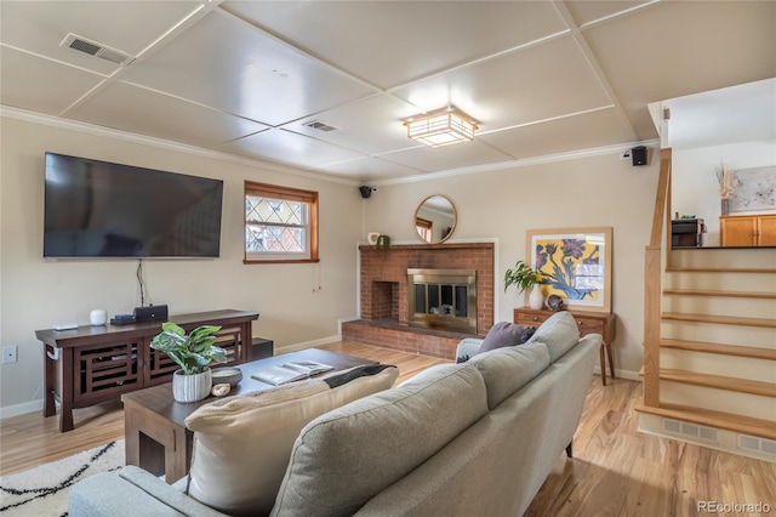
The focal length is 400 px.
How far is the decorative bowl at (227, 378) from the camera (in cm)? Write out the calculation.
Edges: (211, 377), (242, 377)
Actual size ≈ 17.3 cm
Size in pixels = 242 - 211 = 31 px
Depth = focal length · actual size / size in pixels = 400 · 17.3 / 31 = 223.2 cm
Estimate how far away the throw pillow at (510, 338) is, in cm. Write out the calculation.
Edges: (482, 340), (535, 329)
Actual size ≈ 33.0 cm
Size in pixels = √((535 - 482)² + (340 - 329)²) = 54 px
Depth = focal length · actual size / size in pixels = 400 · 33.0 / 54 = 244.4 cm
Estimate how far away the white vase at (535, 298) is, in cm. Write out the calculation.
Edges: (536, 284), (536, 310)
Actual size ≈ 27.5 cm
Size in pixels = 310 - 284 = 26 px
Depth = focal length · actual size / size in pixels = 400 · 27.5 / 26 = 423.1 cm
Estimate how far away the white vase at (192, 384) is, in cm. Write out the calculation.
Edges: (171, 386), (212, 386)
Actual size ≈ 19.8 cm
Size in pixels = 212 - 171 = 41 px
Depth = focal length · actual size / size in pixels = 400 · 19.8 / 41 = 193.2 cm
